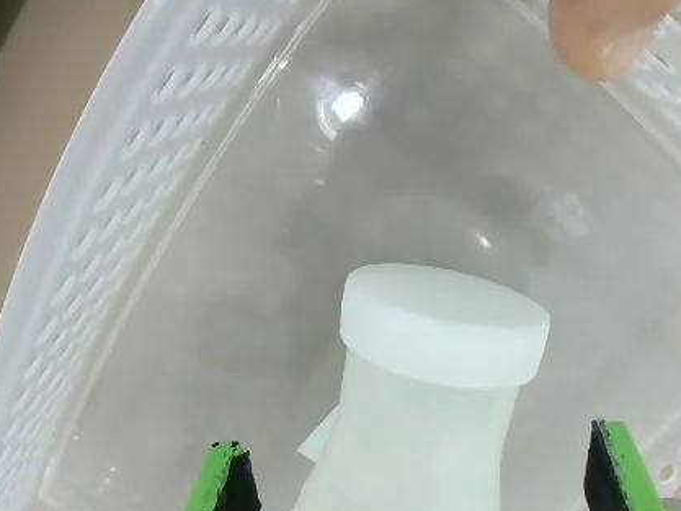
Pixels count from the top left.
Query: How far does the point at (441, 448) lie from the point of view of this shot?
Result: 12.9cm
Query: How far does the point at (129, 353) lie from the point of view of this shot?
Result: 19.3cm
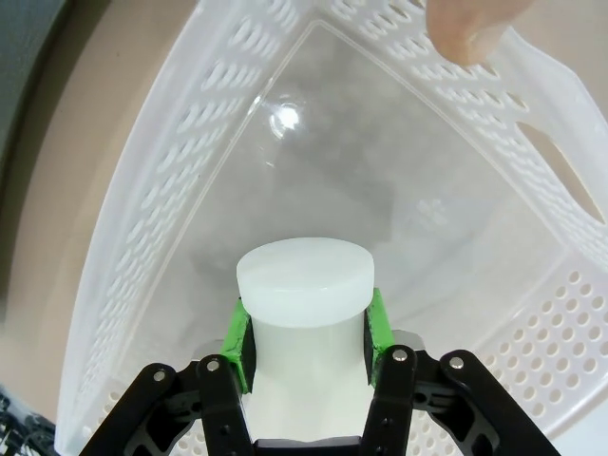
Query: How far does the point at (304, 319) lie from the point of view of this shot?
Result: 11.6cm
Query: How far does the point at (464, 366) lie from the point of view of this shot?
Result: 9.4cm
